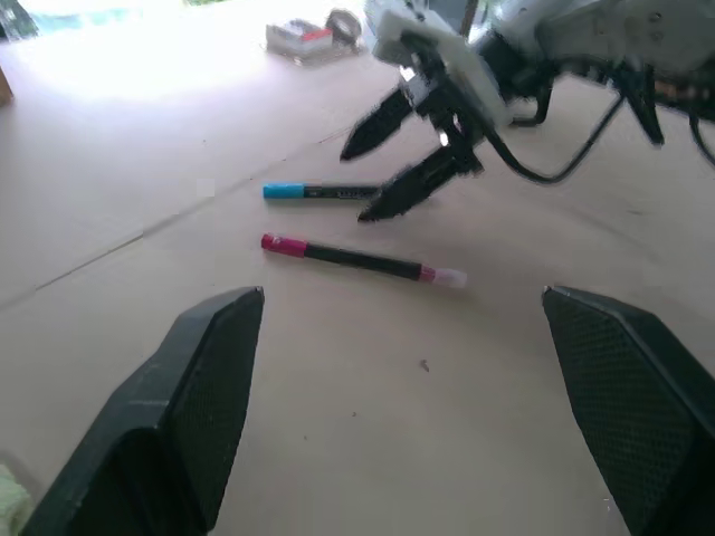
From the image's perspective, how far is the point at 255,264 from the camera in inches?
11.12

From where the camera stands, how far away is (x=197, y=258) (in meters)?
0.28

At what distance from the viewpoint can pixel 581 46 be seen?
0.25 meters

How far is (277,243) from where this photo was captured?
0.959 ft

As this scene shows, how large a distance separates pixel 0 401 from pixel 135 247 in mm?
112

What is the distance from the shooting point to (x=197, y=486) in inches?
2.52

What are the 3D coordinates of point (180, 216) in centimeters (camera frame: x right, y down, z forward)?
(-12.4, -3.8, 30.5)

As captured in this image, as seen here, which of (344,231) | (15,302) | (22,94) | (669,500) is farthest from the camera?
(22,94)

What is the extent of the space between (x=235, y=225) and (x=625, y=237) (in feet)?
0.97

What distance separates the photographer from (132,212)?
0.30m

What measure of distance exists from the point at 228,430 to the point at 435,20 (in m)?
0.25

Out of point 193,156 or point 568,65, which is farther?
point 193,156

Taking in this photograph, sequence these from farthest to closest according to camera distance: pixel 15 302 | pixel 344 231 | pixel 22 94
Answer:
pixel 22 94
pixel 344 231
pixel 15 302

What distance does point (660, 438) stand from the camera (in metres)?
0.06

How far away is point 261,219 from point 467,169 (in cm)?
14.4

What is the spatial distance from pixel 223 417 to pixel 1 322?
0.23 m

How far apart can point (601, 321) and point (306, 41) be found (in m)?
0.55

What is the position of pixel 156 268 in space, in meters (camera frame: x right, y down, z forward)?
(-0.124, -0.002, 0.270)

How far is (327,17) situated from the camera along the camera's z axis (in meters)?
0.55

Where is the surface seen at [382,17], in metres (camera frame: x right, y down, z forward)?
(0.012, -0.134, 0.231)

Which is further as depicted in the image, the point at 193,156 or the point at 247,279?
the point at 193,156

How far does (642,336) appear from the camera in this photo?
0.230 feet

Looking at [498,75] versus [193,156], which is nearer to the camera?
[498,75]
